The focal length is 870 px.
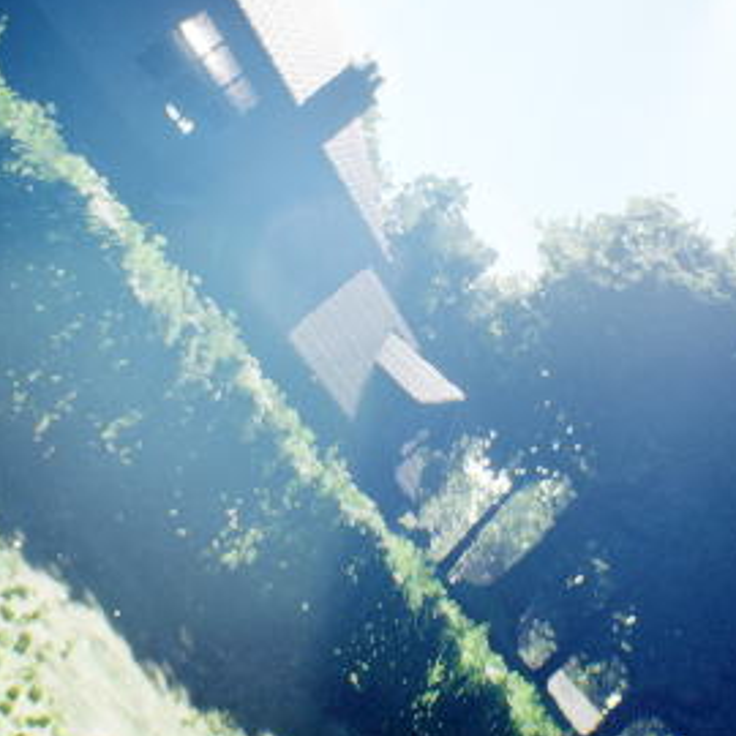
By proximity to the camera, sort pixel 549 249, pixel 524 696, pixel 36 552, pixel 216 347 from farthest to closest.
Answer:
pixel 549 249 > pixel 524 696 > pixel 216 347 > pixel 36 552

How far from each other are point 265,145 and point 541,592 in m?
60.6

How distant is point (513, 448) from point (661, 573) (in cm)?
1212

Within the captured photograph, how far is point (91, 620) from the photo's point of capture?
8290 millimetres

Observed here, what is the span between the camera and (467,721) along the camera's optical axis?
1890 centimetres

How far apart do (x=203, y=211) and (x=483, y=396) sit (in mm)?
42595

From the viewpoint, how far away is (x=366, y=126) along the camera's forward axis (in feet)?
222

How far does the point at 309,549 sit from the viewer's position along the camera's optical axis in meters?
13.6

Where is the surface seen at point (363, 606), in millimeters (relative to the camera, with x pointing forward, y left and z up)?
(16261, -1, -3889)

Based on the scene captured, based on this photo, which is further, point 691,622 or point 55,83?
point 691,622

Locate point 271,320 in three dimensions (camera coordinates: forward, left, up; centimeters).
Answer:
(2381, 253, 145)

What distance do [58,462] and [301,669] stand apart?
5.92m

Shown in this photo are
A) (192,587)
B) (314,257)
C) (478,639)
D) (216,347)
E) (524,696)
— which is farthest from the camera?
(314,257)

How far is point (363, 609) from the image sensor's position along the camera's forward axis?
15.0m

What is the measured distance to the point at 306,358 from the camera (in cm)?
2506

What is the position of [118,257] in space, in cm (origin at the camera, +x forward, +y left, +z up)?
(886, 247, 116)

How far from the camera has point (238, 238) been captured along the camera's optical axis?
855 inches

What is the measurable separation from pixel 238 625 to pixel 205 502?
7.31 feet

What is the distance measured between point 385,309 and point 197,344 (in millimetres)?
22560

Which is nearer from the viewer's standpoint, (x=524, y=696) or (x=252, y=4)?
(x=252, y=4)

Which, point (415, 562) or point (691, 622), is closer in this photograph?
point (415, 562)

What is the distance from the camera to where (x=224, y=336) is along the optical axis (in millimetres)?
11135

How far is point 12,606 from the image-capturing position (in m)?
7.07
